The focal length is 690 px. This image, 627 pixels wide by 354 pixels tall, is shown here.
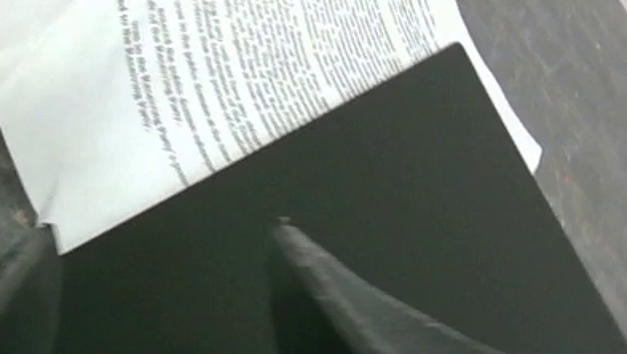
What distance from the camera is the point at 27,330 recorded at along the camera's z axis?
0.341 ft

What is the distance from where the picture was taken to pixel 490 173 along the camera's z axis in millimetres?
355

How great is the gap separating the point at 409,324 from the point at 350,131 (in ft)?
0.619

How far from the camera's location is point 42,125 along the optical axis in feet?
0.575

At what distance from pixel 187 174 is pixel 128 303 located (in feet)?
0.157

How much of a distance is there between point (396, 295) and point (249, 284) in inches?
2.84

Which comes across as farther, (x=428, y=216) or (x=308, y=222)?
(x=428, y=216)

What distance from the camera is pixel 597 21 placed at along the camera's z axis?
0.591 m

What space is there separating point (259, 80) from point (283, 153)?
28mm

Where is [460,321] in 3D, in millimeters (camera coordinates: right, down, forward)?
(56, 57, 290)

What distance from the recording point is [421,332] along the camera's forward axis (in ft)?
0.309

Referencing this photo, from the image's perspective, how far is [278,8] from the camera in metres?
0.262

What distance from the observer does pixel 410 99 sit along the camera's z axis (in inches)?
12.80

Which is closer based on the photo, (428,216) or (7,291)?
(7,291)

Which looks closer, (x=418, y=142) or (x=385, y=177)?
(x=385, y=177)

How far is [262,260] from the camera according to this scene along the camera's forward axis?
0.220 metres

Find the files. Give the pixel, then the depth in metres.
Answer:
[182,2], 0.220 metres

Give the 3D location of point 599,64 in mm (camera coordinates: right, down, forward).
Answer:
(201, -82, 549)
